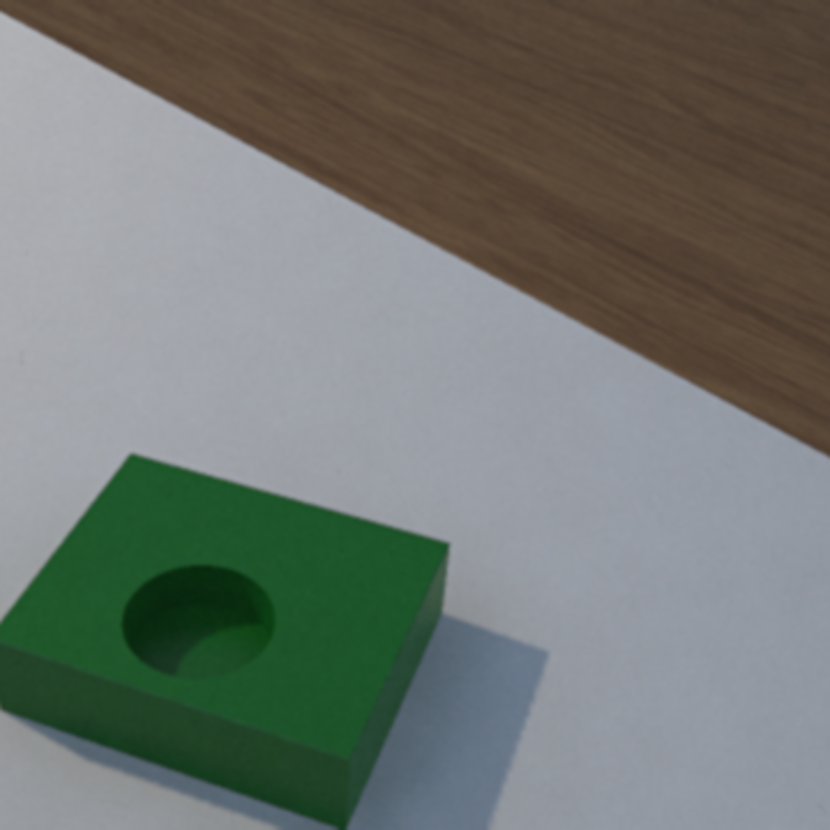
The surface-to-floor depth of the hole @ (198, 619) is 1.7 centimetres.
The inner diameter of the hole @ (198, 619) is 4.7 centimetres.
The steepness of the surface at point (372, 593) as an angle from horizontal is 0 degrees.
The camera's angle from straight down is 52 degrees.
